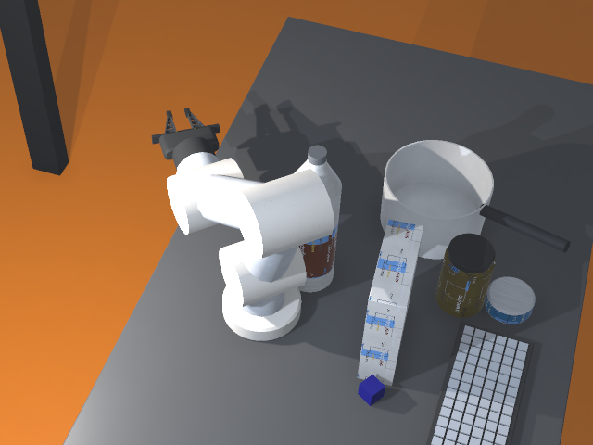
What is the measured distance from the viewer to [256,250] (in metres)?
1.482

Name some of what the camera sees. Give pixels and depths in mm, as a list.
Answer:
- can [510, 300]: 1776 mm
- pot [447, 194]: 1981 mm

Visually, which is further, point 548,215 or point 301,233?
point 548,215

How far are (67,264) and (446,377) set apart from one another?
128.0cm

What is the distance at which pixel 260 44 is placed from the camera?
3253 mm

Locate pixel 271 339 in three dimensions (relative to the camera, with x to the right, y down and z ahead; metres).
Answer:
(-0.044, 0.201, 1.741)

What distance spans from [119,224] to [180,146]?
3.227ft

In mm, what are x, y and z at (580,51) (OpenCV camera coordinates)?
(920, -554, 3285)

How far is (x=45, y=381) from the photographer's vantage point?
2407 mm

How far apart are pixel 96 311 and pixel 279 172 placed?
780mm

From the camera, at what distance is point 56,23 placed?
328.9 cm

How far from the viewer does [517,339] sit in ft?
5.733

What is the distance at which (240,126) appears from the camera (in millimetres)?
2093

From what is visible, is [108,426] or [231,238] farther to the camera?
[231,238]

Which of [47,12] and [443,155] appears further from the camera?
[47,12]

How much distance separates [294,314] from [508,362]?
371mm

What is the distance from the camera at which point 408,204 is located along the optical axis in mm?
1960

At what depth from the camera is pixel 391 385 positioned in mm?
1692
